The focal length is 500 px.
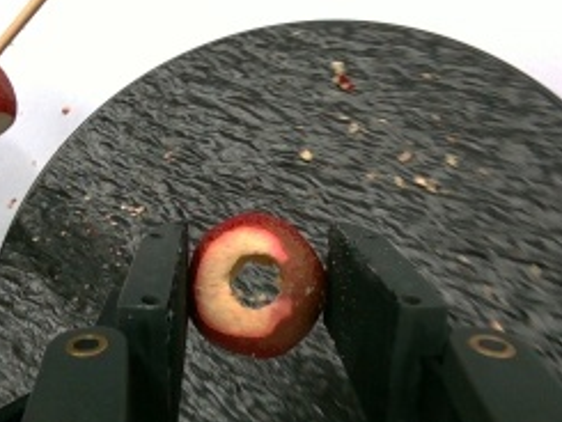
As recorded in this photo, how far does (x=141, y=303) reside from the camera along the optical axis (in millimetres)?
69

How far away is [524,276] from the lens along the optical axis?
15.1 cm

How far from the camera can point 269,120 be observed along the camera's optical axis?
196 millimetres

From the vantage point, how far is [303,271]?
9.9cm

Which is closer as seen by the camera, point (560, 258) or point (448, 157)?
point (560, 258)

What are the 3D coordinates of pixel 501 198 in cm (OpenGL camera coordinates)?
(6.6, 0.4, -16.2)

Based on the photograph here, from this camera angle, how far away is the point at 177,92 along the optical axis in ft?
0.670

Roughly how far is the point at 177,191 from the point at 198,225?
0.017 meters

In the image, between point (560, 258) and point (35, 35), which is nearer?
point (560, 258)

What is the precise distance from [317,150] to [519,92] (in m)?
0.067

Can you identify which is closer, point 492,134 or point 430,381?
point 430,381

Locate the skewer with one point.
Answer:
(35,1)

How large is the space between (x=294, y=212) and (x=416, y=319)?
4.33 inches

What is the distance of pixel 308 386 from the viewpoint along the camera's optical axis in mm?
152

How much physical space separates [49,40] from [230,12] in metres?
0.109

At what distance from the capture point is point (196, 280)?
3.89 inches

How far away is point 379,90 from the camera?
0.188m

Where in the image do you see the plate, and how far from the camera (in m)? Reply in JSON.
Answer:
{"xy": [466, 173], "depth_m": 0.169}

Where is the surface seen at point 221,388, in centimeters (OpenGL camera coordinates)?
(-1.9, -5.6, -15.6)
